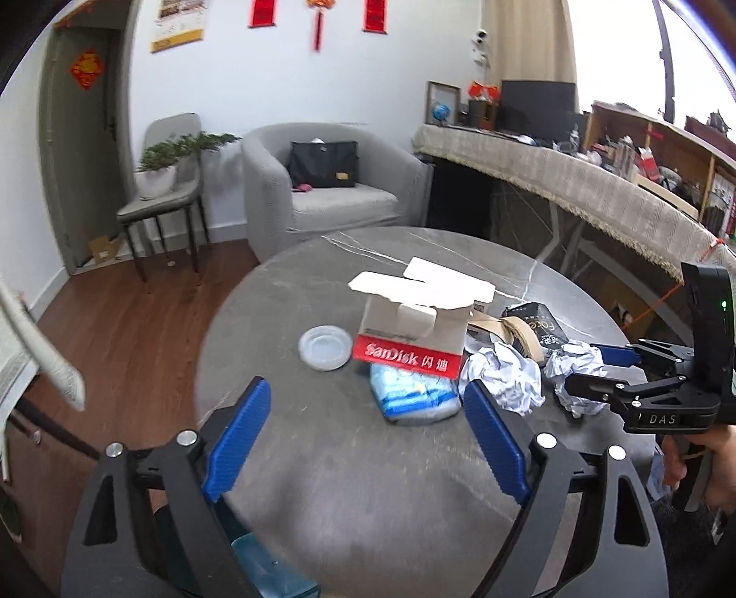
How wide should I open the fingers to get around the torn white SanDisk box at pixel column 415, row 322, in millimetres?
Looks like 75 mm.
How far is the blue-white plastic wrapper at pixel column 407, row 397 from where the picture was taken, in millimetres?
The blue-white plastic wrapper at pixel column 407, row 397 sits about 174 mm away.
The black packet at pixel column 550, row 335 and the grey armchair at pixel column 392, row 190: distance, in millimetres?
It comes to 1106 mm.
